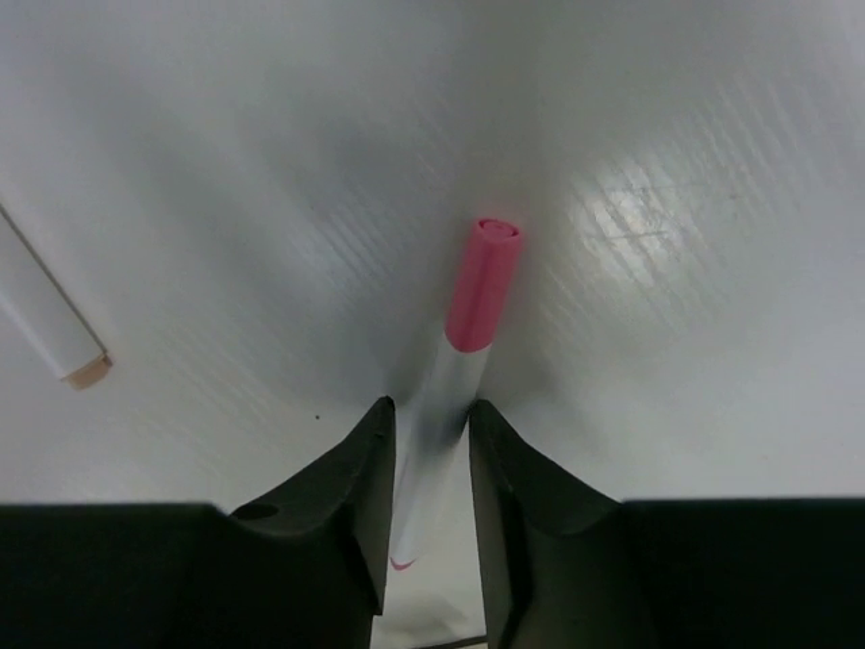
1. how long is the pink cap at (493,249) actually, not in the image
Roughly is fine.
0.03 meters
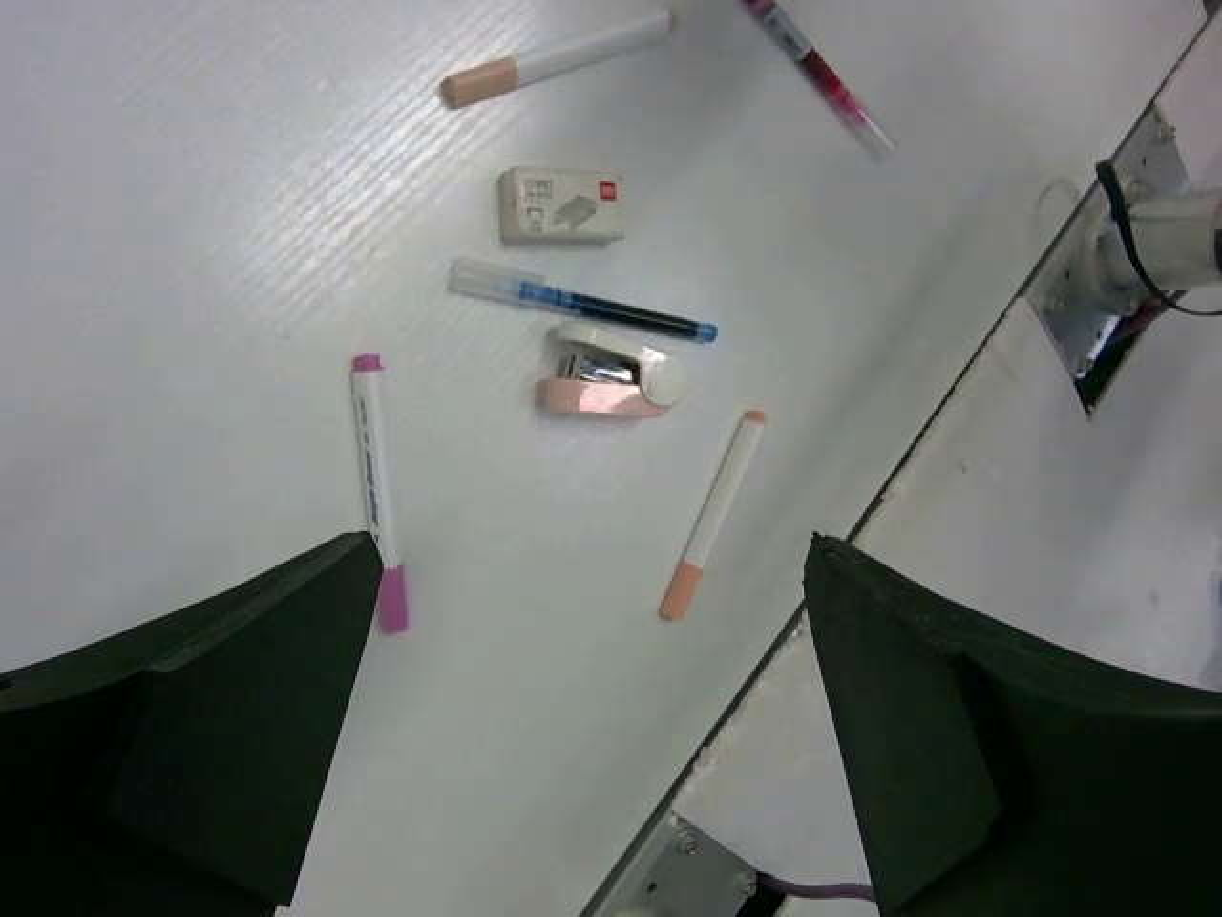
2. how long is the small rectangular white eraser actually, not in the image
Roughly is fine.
0.06 meters
